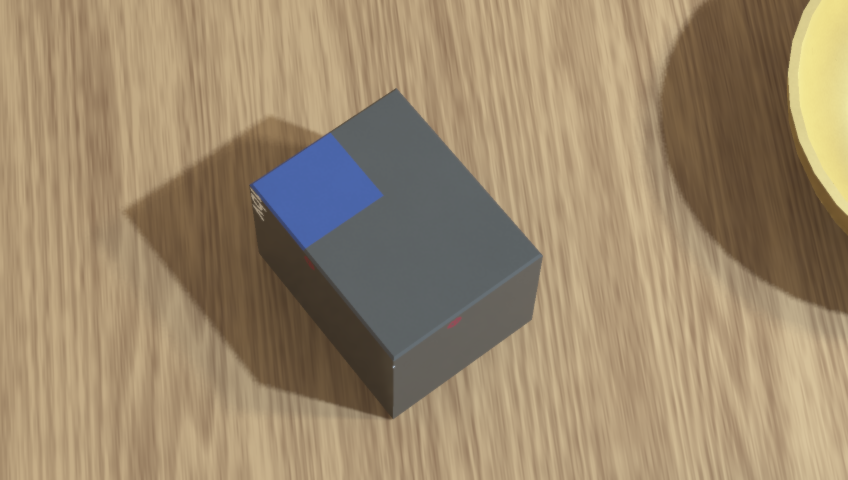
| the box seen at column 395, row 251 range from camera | 0.55 m. |
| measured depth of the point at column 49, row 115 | 0.62 m. |
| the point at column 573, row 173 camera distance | 0.62 m. |
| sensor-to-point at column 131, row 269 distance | 0.60 m. |
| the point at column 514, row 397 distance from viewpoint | 0.58 m. |
